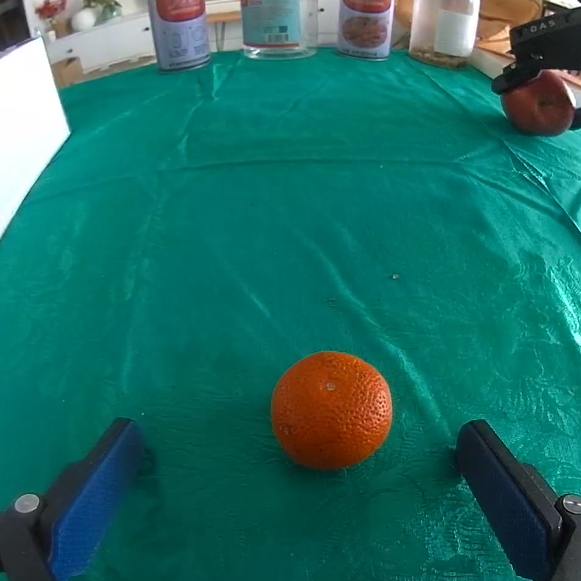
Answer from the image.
Euclidean the green tablecloth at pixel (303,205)–the orange at pixel (331,409) (inches) = 4.6
the orange - width (inches) = 1.3
the red apple z distance from camera (inches) = 8.7
